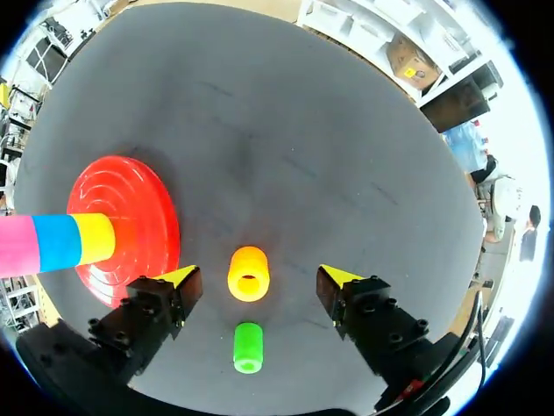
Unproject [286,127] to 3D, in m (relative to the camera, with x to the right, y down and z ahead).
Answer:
(0.010, -0.081, 0.176)

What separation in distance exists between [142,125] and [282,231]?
0.644 ft

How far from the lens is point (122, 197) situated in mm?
130

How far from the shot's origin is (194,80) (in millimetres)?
164

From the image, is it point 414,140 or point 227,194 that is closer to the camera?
point 227,194

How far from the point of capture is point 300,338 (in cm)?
17.3

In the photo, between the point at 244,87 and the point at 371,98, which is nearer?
the point at 244,87

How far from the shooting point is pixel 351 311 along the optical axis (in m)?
0.06

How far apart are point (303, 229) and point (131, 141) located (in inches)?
8.40

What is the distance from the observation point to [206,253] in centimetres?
16.3

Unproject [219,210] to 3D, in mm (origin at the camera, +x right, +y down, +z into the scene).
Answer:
(-53, 2, 166)

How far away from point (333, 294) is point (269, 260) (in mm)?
94

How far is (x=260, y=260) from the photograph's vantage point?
5.54 inches

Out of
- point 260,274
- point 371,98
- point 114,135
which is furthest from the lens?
point 371,98

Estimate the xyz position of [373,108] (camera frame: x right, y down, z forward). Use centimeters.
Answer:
(12.8, -12.7, 19.2)

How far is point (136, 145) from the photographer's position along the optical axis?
0.15 m

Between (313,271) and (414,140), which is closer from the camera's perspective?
(313,271)

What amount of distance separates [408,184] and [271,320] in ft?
0.75

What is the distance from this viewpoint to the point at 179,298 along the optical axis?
75mm

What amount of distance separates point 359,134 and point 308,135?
64mm

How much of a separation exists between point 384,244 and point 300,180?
125 mm

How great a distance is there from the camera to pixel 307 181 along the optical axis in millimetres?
177

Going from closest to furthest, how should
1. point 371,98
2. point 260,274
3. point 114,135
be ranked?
1. point 260,274
2. point 114,135
3. point 371,98
